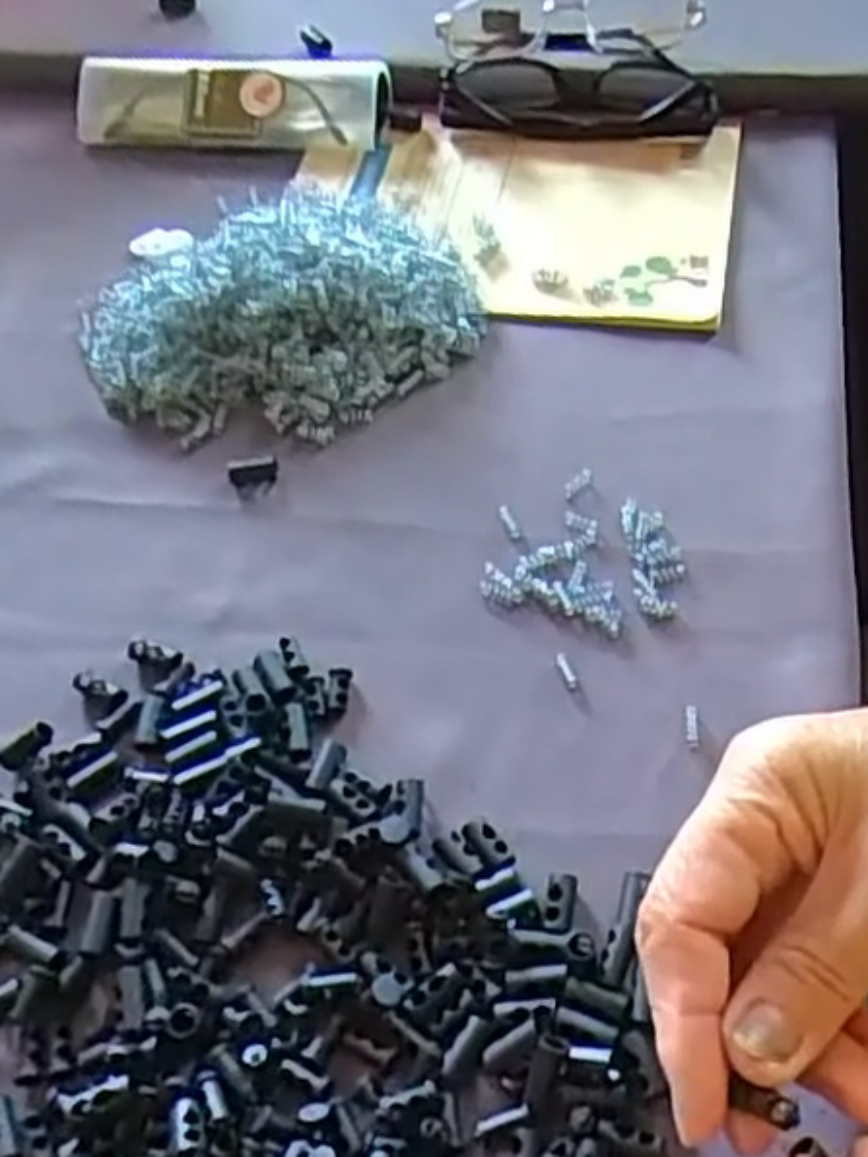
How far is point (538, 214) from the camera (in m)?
0.55
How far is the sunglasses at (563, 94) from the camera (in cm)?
57.5
